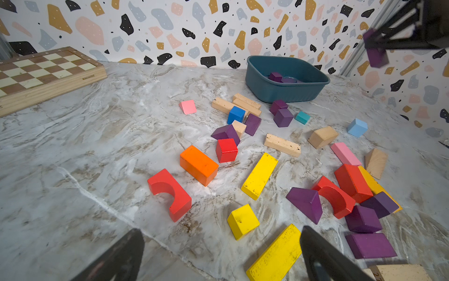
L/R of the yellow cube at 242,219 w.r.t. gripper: Right.
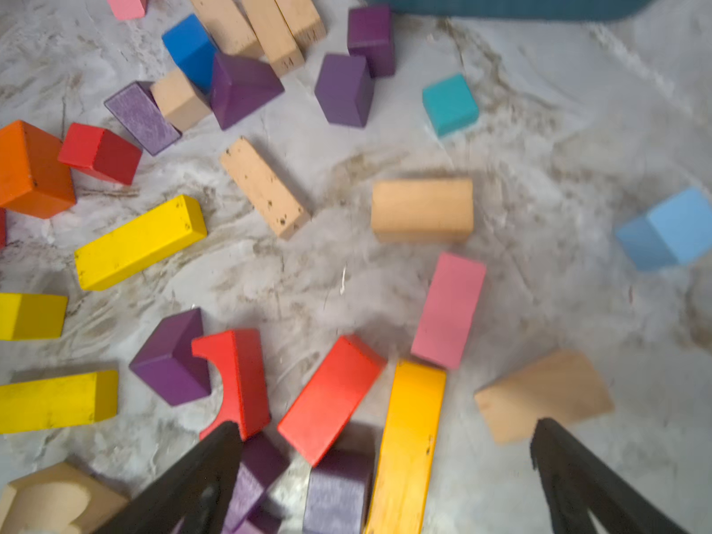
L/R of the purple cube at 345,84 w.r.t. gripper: Left.
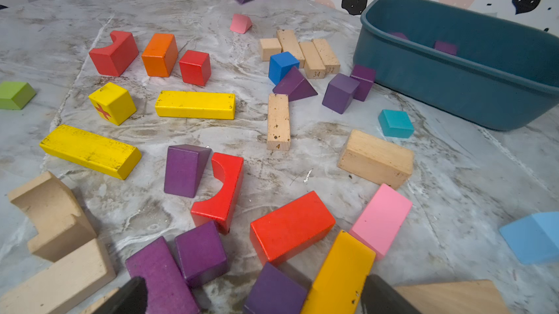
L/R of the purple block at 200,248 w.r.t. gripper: Left.
